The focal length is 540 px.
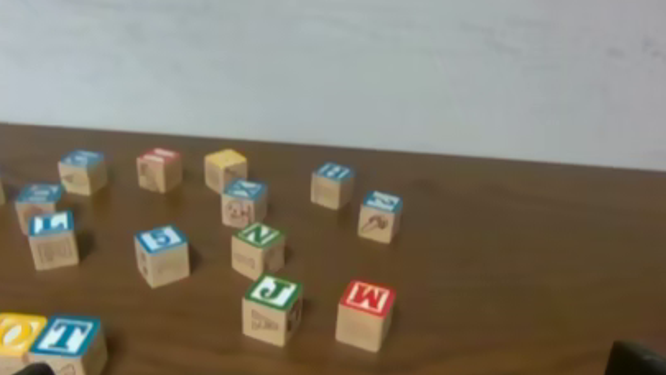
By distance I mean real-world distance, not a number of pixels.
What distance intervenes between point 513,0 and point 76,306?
49.6 centimetres

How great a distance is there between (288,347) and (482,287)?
0.164 m

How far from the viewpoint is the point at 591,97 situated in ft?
1.979

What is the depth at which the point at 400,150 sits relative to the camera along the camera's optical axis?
24.83 inches

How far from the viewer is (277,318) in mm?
329

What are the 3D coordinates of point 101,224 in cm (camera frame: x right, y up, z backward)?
(-19.7, -3.2, -44.7)

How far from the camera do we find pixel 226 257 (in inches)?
16.45

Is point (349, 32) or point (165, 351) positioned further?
point (349, 32)

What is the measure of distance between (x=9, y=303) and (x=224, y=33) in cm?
34.4

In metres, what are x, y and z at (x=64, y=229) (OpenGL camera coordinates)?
(-0.196, -0.031, -0.382)

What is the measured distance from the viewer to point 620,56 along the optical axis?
1.914 feet

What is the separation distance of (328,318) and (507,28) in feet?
1.236

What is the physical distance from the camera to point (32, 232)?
0.376 metres

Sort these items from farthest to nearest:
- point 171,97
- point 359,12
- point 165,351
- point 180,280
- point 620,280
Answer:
point 171,97
point 359,12
point 620,280
point 180,280
point 165,351

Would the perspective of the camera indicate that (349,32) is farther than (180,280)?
Yes

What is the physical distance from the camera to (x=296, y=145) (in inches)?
24.51

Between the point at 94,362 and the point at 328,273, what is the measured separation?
17.8 cm

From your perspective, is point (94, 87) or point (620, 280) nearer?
point (620, 280)

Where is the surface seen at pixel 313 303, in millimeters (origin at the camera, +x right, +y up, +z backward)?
(-14, -83, -378)

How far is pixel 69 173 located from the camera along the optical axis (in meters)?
0.476

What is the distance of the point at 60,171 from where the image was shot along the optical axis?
1.567 ft

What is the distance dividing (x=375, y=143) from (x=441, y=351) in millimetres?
323

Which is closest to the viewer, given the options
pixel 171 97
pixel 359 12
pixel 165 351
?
pixel 165 351
